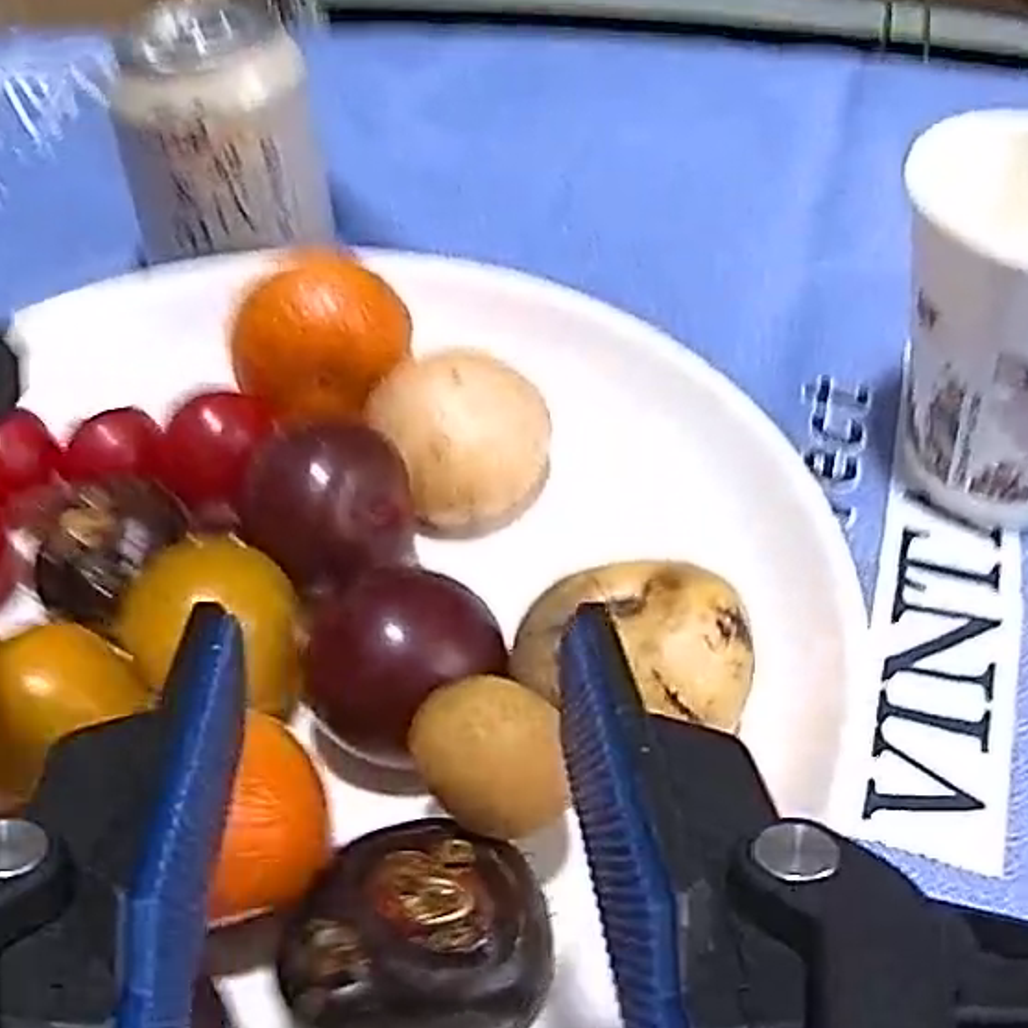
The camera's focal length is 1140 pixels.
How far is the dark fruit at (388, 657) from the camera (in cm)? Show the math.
Real size ≈ 3.7 cm
Edge pixels: (321, 718), (466, 587)
Apparent size = √((466 − 321)² + (718 − 587)²) = 195 px
Distance from the camera = focal length × real size / apparent size = 1140 × 3.7 / 195 = 21.6 cm
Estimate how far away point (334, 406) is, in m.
0.28
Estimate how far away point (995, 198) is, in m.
0.25
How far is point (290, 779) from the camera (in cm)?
17.7
